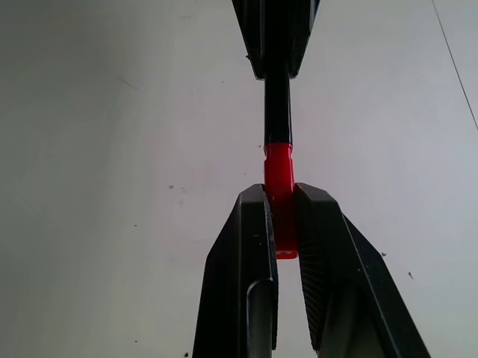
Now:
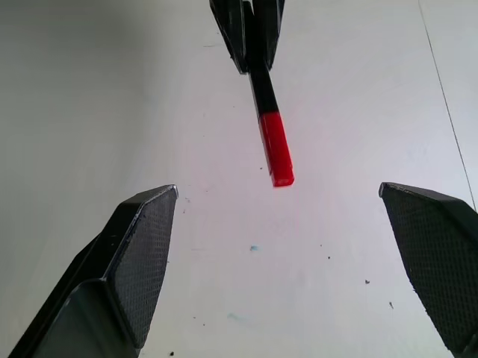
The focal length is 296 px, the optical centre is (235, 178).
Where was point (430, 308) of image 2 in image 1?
on the gripper
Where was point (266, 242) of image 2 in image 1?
hidden
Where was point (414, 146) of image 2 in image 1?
[434, 114]
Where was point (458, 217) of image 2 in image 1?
on the gripper
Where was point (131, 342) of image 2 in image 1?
on the gripper
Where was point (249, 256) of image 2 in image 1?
hidden
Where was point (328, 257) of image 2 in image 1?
hidden
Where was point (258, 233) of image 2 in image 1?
hidden
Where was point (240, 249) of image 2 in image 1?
hidden
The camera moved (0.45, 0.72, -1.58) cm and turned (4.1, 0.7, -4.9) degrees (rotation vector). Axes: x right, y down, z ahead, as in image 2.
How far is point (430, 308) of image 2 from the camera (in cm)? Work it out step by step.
Match in image 1: it moves with the camera, so can't triangulate
Depth ≈ 7.5 cm
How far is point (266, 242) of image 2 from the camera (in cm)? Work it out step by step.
Match in image 1: hidden, so can't triangulate
Depth ≈ 18.8 cm
